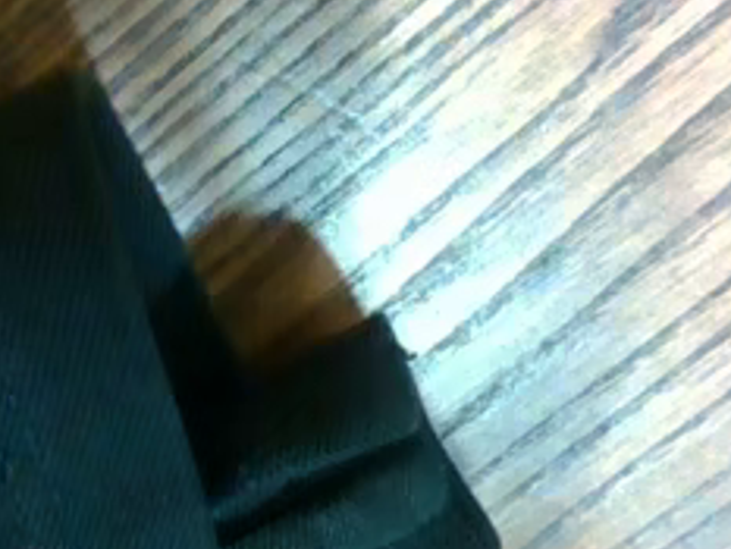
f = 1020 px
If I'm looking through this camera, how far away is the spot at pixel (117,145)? 10.7 cm
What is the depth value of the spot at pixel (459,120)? 12.6 cm
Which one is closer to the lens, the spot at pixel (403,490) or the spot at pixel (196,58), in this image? The spot at pixel (196,58)
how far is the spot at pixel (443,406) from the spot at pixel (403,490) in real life 1.7 cm
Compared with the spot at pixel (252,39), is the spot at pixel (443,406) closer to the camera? No
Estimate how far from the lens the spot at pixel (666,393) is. 15.8 cm
